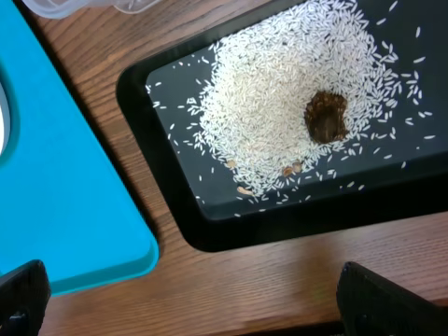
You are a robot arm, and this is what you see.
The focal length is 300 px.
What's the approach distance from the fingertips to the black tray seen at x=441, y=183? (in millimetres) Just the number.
152
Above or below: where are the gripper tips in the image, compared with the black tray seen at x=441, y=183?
below
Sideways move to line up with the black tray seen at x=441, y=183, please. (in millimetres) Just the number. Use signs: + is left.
-208
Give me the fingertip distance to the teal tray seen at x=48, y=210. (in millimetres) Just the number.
338
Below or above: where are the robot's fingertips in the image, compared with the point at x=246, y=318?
above
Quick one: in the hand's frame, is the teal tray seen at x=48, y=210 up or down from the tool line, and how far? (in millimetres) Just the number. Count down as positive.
137
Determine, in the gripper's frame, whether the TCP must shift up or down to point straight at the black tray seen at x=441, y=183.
down
